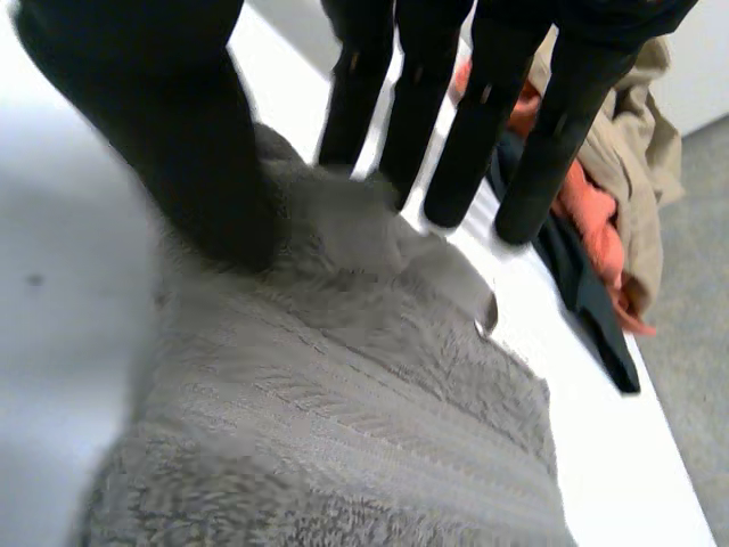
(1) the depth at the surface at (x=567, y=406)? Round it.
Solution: 0.31 metres
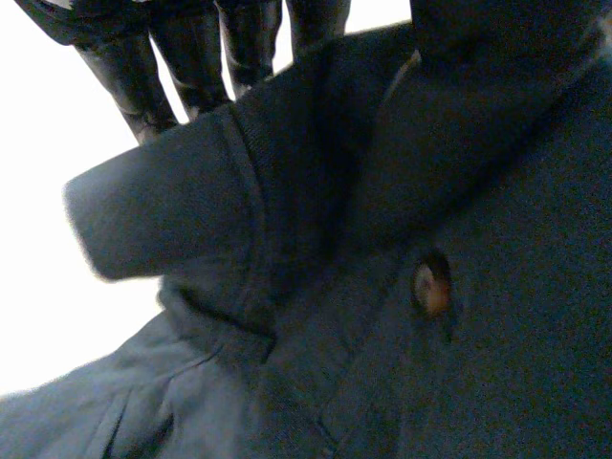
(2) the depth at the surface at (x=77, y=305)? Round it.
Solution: 0.58 metres
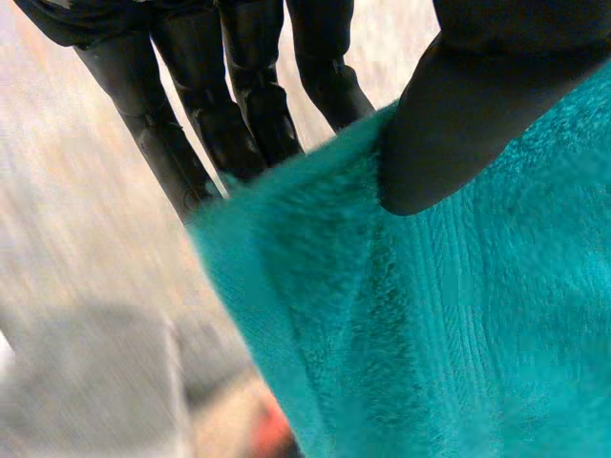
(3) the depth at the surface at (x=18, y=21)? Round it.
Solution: 0.56 metres
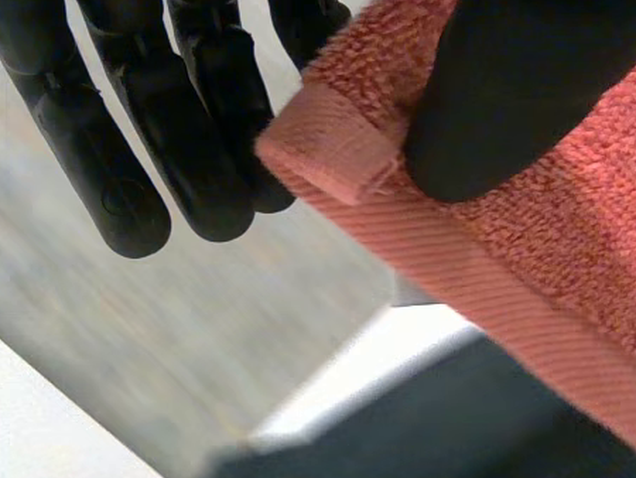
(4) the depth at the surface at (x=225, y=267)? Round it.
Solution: 0.60 metres
